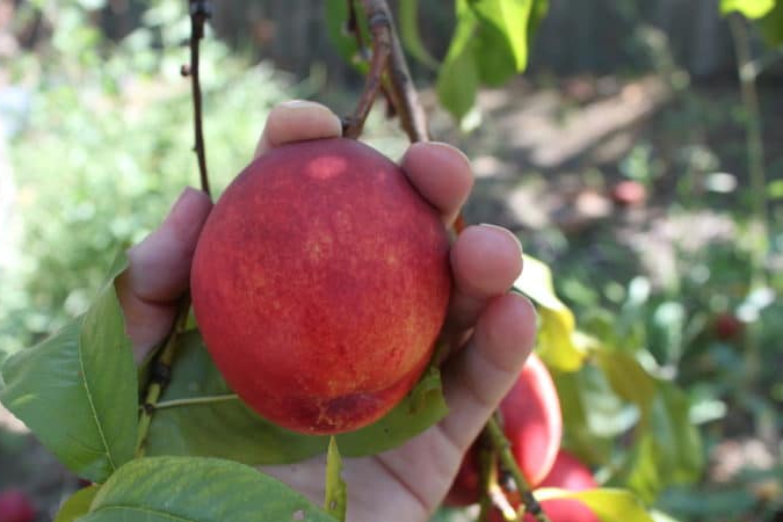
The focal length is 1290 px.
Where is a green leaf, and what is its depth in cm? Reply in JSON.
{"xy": [262, 434], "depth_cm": 36.1}
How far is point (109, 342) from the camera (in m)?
0.32
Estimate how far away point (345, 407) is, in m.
0.33
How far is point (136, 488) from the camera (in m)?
0.29
